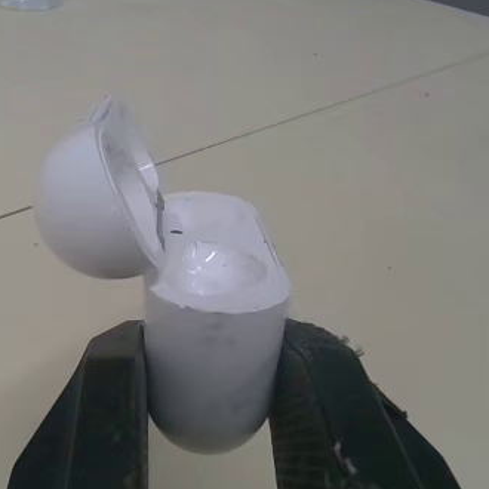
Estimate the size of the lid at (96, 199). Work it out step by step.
Real size ≈ 2.1 cm
Edges: (80, 127), (114, 278)
Size in pixels = √((114 − 80)² + (278 − 127)²) = 155 px
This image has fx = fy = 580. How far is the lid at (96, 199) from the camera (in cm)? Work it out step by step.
Depth = focal length × real size ÷ size in pixels = 580 × 2.1 ÷ 155 = 7.9 cm
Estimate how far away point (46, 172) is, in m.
0.08
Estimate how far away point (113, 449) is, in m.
0.07
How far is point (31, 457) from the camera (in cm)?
6.7
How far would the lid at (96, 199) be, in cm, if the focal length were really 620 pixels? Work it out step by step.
Depth = focal length × real size ÷ size in pixels = 620 × 2.1 ÷ 155 = 8.4 cm
